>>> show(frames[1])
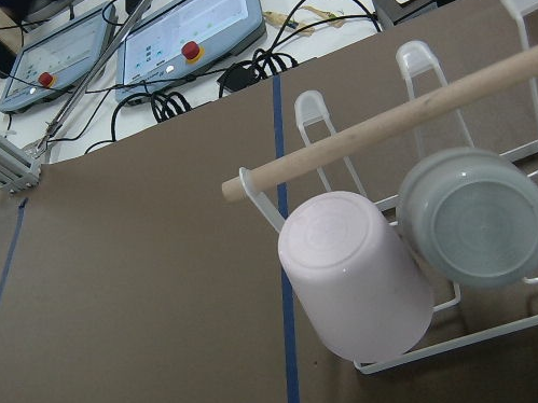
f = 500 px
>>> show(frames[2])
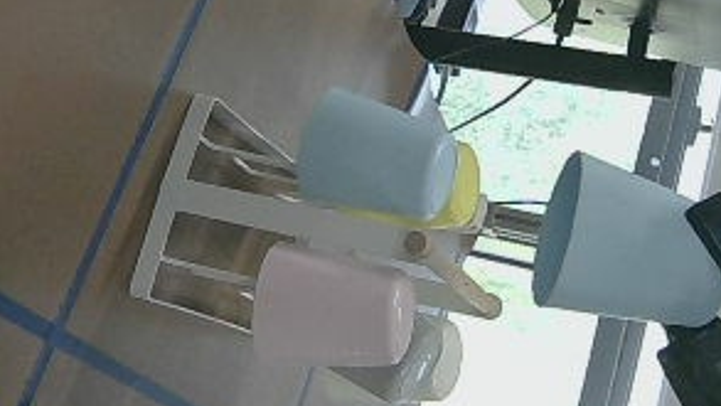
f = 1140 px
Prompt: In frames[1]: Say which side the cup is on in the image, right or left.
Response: Right.

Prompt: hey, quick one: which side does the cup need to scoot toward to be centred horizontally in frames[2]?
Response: Left.

